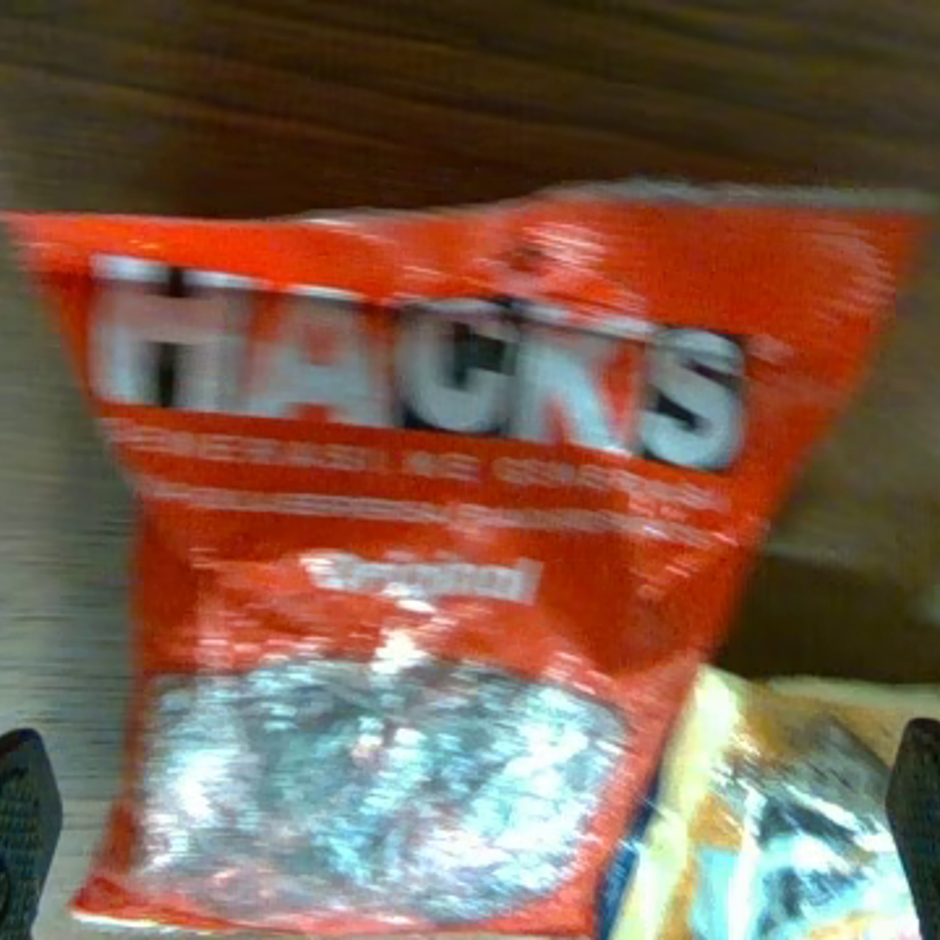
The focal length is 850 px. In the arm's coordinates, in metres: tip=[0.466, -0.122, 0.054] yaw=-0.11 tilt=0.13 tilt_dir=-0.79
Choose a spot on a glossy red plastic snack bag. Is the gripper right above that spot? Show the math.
Glossy red plastic snack bag: at (468, 413)
Going straight down, the gripper lands at: (451, 596)
Gap right in the image ≈ 0.002 m
Gap up in the image ≈ 0.026 m
Image right, in the arm's axes = (cos(yaw), sin(yaw)) = (cos(-0.11), sin(-0.11)) = (0.994, -0.110)
Image up, in the arm's axes = (-sin(yaw), cos(yaw)) = (0.110, 0.994)
Move = gap right * image right + gap up * image up = 0.002 * (0.994, -0.110) + 0.026 * (0.110, 0.994) = (0.005, 0.026) m
Target = tip + move = (0.466, -0.122) + (0.005, 0.026) = (0.471, -0.096) m
Length of the move = sqrt(0.005^2 + 0.026^2) = 0.026 m
Lined up (within 0.02 m)? 0.026 >= 0.02, so no
